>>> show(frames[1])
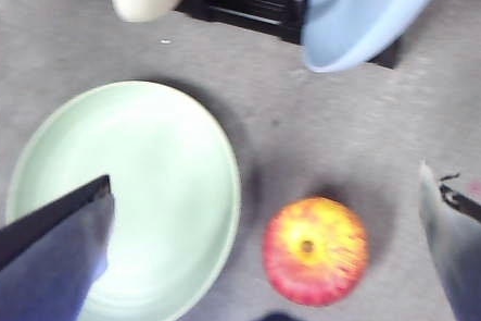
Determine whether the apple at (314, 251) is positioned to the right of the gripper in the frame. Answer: yes
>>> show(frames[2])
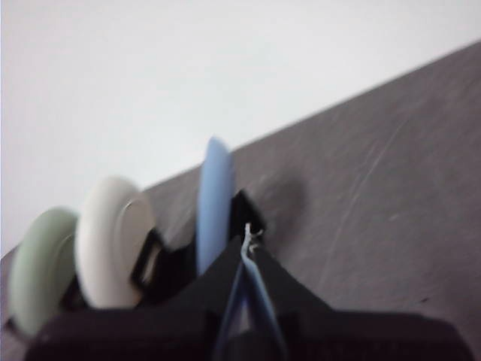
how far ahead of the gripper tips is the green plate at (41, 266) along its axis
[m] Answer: 0.266 m.
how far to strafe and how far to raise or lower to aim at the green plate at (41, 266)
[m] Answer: About 0.272 m to the left and 0.200 m down.
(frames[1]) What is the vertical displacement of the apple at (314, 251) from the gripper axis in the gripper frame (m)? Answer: You need 0.134 m down.
